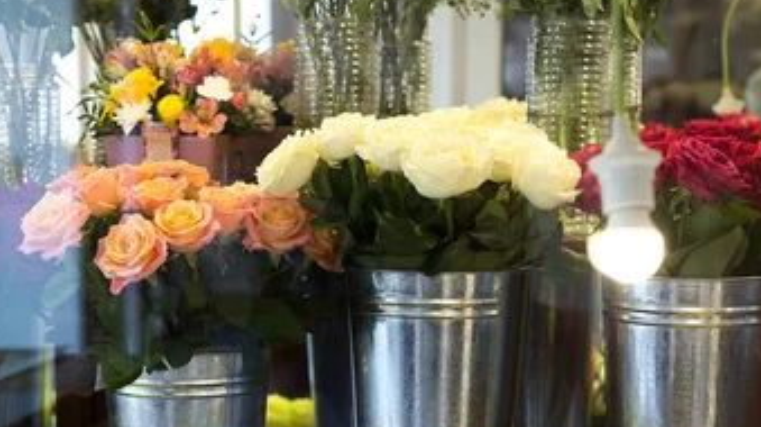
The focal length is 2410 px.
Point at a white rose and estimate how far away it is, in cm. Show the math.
Location: (447, 165)
Endpoints: (402, 171), (492, 158)
Size in pixels = √((492 - 402)² + (171 - 158)²) = 91 px
Physical size ≈ 10.7 cm
Depth = focal length × physical size / size in pixels = 2410 × 10.7 / 91 = 283.4 cm
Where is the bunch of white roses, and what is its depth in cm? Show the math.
Location: (434, 153)
Endpoints: (272, 151), (575, 162)
Size in pixels = √((575 - 272)² + (162 - 151)²) = 303 px
Physical size ≈ 36.3 cm
Depth = focal length × physical size / size in pixels = 2410 × 36.3 / 303 = 288.7 cm
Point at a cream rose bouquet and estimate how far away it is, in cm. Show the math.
Location: (429, 187)
Endpoints: (259, 176), (573, 196)
Size in pixels = √((573 - 259)² + (196 - 176)²) = 315 px
Physical size ≈ 38.0 cm
Depth = focal length × physical size / size in pixels = 2410 × 38.0 / 315 = 290.7 cm
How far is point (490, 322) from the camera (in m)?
2.941
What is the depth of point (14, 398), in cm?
317.9
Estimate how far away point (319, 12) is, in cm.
321.9
